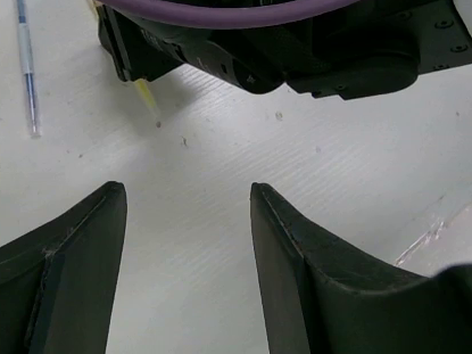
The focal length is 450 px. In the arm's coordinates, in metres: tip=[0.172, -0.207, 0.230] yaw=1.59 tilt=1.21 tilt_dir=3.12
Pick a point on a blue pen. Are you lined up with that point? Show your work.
Blue pen: pixel (23, 30)
Going straight down, the gripper lands at: (164, 246)
Offset right in the image ≈ -0.129 m
Offset up in the image ≈ 0.182 m
Image right, in the arm's axes = (cos(yaw), sin(yaw)) = (cos(1.59), sin(1.59)) = (-0.019, 1.000)
Image up, in the arm's axes = (-sin(yaw), cos(yaw)) = (-1.000, -0.019)
Move = offset right * image right + offset up * image up = -0.129 * (-0.019, 1.000) + 0.182 * (-1.000, -0.019) = (-0.180, -0.132) m
Goal = tip + move = (0.172, -0.207) + (-0.180, -0.132) = (-0.008, -0.339) m
Length of the move = sqrt((-0.180)^2 + (-0.132)^2) = 0.223 m
Lined up (within 0.02 m)? 0.223 >= 0.02, so no
